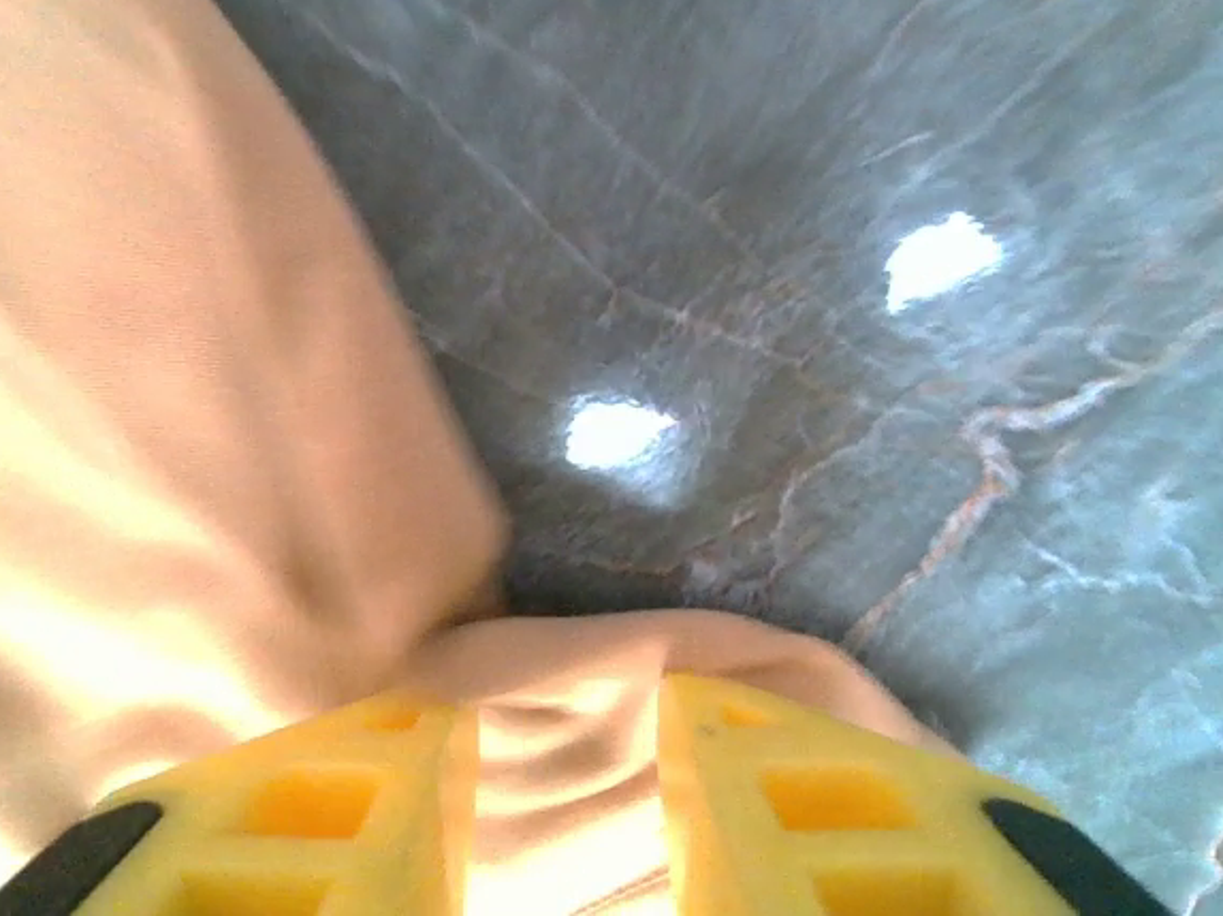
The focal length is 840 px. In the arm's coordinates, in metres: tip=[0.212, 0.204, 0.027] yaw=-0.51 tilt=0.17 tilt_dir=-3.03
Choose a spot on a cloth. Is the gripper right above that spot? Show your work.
Cloth: pixel (188, 515)
Going straight down, the gripper lands at: (571, 695)
Error right in the picture: about -0.040 m
Error up in the picture: about 0.023 m
Picture right, in the arm's axes = (cos(yaw), sin(yaw)) = (cos(-0.51), sin(-0.51)) = (0.873, -0.488)
Picture up, in the arm's axes = (-sin(yaw), cos(yaw)) = (0.488, 0.873)
Move = error right * picture right + error up * picture up = -0.040 * (0.873, -0.488) + 0.023 * (0.488, 0.873) = (-0.024, 0.040) m
Target = tip + move = (0.212, 0.204) + (-0.024, 0.040) = (0.188, 0.244) m
Length of the move = sqrt((-0.024)^2 + 0.040^2) = 0.047 m
Lined up (within 0.02 m)? 0.047 >= 0.02, so no
